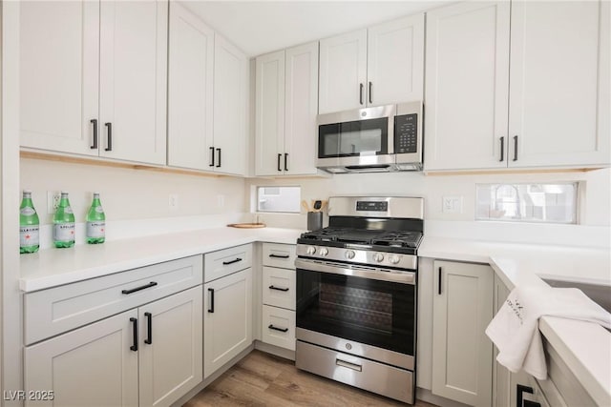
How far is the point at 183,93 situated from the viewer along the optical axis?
1829 millimetres

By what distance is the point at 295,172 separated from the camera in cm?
225

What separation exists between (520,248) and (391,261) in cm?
78

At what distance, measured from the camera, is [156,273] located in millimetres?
1350

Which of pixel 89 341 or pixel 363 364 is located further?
pixel 363 364

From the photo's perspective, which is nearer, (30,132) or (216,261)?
(30,132)

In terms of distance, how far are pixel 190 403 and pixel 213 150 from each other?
5.38 feet

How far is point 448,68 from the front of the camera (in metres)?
1.75

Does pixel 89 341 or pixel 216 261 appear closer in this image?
pixel 89 341

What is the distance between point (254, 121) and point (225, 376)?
6.56 feet

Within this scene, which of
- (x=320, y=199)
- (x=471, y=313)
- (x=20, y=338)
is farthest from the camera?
(x=320, y=199)

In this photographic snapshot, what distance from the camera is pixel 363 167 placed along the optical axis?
2.05 m

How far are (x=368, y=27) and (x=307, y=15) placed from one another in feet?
1.48

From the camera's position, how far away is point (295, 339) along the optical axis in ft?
6.42

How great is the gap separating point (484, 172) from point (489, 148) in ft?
0.83

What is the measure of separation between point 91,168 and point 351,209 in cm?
177

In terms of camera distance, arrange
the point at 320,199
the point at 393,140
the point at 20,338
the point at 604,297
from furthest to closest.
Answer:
the point at 320,199 > the point at 393,140 > the point at 604,297 > the point at 20,338

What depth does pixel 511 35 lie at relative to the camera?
1591 mm

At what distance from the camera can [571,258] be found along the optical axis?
4.56 ft

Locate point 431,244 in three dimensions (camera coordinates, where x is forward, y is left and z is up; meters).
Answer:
(1.73, -0.79, -0.26)

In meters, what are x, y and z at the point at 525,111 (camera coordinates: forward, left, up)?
(1.57, -1.25, 0.53)

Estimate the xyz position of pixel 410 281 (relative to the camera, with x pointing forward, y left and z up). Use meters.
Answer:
(1.56, -0.59, -0.44)

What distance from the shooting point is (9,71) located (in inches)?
36.6
